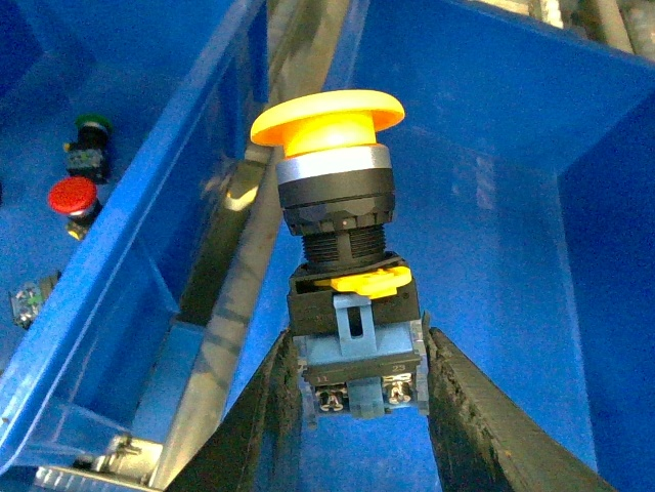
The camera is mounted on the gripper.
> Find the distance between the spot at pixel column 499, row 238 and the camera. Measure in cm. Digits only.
49.3
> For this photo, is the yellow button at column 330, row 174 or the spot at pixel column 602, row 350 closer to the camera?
yellow button at column 330, row 174
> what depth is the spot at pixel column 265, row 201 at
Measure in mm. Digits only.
450
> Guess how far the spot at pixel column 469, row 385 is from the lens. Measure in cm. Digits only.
7.5
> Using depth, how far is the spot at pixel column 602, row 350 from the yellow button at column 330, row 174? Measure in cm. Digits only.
43.5
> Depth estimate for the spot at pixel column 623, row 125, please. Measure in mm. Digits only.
463
